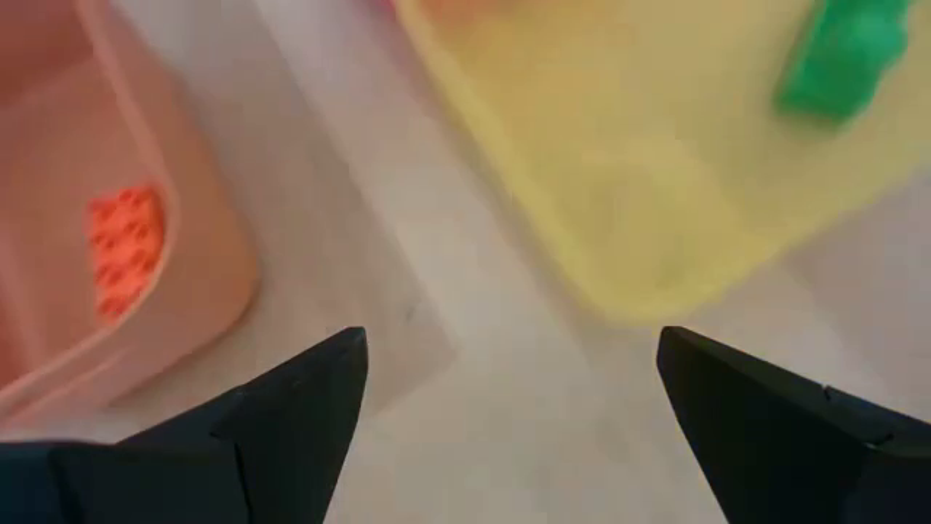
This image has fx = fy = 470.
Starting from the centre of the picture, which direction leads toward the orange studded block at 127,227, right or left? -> left
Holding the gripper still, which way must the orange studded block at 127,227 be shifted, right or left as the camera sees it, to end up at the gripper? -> right
